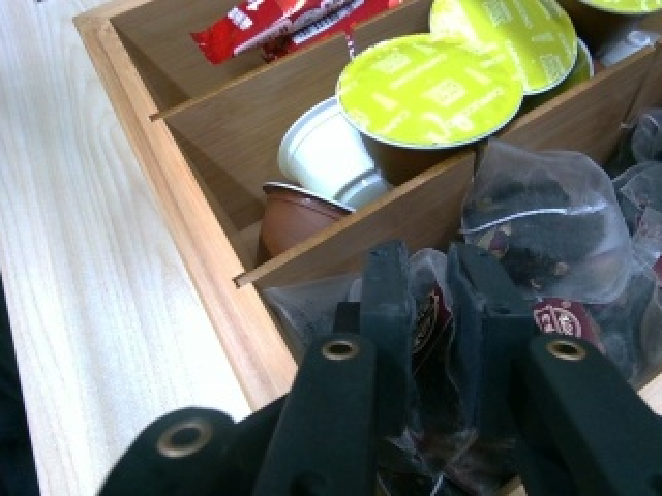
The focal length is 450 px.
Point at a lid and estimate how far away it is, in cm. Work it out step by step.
Pixel: (427, 94)
Edges: (338, 90), (522, 90)
Size in pixels = 522 − 338 = 184 px
Physical size ≈ 5.1 cm
Depth = focal length × physical size ÷ size in pixels = 450 × 5.1 ÷ 184 = 12.5 cm
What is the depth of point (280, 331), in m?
0.100
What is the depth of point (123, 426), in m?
0.165
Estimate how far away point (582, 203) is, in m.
0.123
